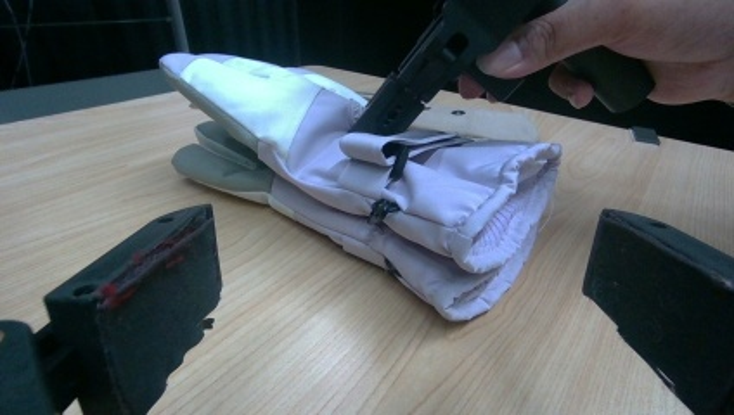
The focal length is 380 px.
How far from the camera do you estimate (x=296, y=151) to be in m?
0.206

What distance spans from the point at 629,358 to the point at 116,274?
7.32 inches

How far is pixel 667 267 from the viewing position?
7.0cm

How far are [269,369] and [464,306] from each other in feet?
0.284

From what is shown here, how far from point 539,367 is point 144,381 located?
0.475ft

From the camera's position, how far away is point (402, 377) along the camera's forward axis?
5.77 inches

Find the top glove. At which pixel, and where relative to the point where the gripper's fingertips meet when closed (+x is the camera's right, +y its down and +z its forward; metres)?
(286, 111), offset (-0.055, -0.061, 0.096)

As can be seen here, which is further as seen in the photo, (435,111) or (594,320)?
(435,111)

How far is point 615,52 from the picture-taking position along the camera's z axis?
7.06 inches

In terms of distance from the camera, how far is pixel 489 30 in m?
0.155

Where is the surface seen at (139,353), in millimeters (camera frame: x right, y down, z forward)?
(-35, 23, 58)

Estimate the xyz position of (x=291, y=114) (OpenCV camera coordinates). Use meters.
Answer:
(-0.042, -0.052, 0.209)

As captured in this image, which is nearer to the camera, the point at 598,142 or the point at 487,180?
the point at 487,180

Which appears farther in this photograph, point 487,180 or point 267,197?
point 267,197

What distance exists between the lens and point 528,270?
0.666ft

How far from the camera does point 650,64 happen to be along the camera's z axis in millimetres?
186

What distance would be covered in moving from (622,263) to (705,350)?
0.021 metres

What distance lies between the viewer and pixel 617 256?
8.2 centimetres
